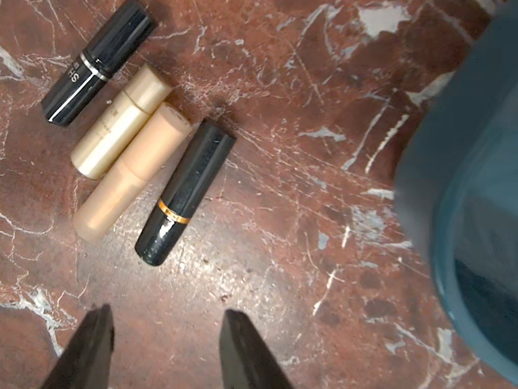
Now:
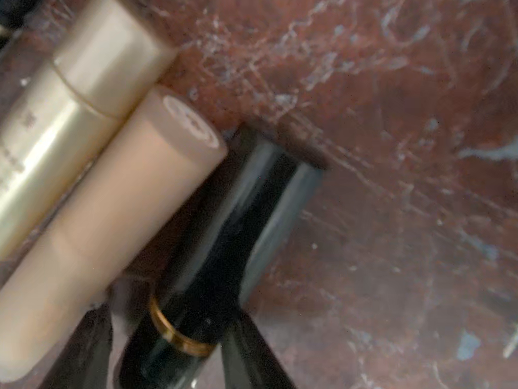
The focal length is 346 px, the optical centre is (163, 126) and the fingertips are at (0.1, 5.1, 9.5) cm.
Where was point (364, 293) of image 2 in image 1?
[266, 208]
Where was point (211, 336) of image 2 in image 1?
[187, 214]
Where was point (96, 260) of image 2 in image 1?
[138, 175]
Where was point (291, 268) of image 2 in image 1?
[229, 194]
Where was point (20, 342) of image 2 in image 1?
[100, 218]
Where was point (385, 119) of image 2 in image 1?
[264, 118]
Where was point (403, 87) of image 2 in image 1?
[269, 104]
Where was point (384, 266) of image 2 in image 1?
[274, 193]
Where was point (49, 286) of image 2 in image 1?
[116, 188]
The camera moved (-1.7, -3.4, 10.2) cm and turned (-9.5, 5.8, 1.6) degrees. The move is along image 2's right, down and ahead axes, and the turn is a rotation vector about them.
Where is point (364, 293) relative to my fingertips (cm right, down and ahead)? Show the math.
Match in image 1: (266, 208)
Lens distortion: small
Without the rotation = (266, 208) rotated by (9.5, -5.8, -1.6) degrees = (228, 146)
Disparity in y = 146 − 293 = -147 px
Pixels from centre = 146 − 126 = 20 px
Depth = (focal length × move down − pixels from centre × move ahead) ÷ disparity = (346 × (-3.4) − 20 × 10.2) ÷ (-147) = (-1176.4 − 204) ÷ (-147) = -1380.4 ÷ (-147) = 9.4 cm
Right of the camera ≈ 5.5 cm
Down from the camera ≈ 4.2 cm
Offset = (right, down, depth) − fingertips = (5.5, 4.2, 9.4) − (0.1, 5.1, 9.5) = (5.4, -0.9, -0.1) cm
Would the fingertips close on that exact spot? no
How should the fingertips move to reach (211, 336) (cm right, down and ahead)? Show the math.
Match in image 1: (187, 214)
Lens distortion: small
Without the rotation = (187, 214) rotated by (9.5, -5.8, -1.6) degrees = (153, 155)
Disparity in y = 155 − 336 = -181 px
Pixels from centre = 155 − 126 = 29 px
Depth = (focal length × move down − pixels from centre × move ahead) ÷ disparity = (346 × (-3.4) − 29 × 10.2) ÷ (-181) = (-1176.4 − 295.8) ÷ (-181) = -1472.2 ÷ (-181) = 8.1 cm
Right of the camera ≈ 1.1 cm
Down from the camera ≈ 4.6 cm
Offset = (right, down, depth) − fingertips = (1.1, 4.6, 8.1) − (0.1, 5.1, 9.5) = (1.0, -0.5, -1.4) cm
Would the fingertips close on that exact spot? yes
